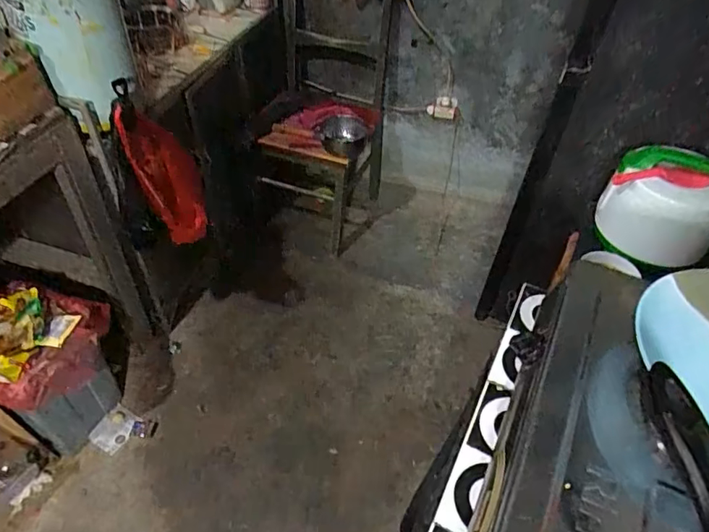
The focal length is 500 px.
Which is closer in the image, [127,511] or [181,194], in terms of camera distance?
[181,194]

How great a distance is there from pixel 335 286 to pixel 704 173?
1045 millimetres

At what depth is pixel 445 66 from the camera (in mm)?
1672

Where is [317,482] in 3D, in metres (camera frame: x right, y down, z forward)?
(-0.097, 0.577, 1.343)

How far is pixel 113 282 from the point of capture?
4.089ft

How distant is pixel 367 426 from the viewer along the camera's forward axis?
1.46 metres

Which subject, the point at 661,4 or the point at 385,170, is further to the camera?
the point at 385,170

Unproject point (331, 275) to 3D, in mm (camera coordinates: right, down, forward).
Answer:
(-77, 33, 1693)

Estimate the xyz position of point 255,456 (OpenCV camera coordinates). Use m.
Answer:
(-0.270, 0.517, 1.369)

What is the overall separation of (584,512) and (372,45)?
1.26 m

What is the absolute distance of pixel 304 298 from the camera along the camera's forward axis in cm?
161.9

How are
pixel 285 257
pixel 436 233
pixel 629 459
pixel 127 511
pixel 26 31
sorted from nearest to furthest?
pixel 629 459, pixel 26 31, pixel 127 511, pixel 285 257, pixel 436 233

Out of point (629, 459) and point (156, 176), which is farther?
point (156, 176)

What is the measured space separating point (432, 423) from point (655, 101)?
3.177 ft

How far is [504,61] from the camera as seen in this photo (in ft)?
5.03

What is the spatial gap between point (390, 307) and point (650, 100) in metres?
0.91

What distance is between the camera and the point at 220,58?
4.059 feet

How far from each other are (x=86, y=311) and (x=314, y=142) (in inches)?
28.47

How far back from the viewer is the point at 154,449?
1.32 m

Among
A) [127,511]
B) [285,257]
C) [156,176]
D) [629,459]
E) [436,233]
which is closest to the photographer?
[629,459]

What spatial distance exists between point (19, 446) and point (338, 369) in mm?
835

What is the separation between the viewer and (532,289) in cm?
77.8

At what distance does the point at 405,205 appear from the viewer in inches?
82.93
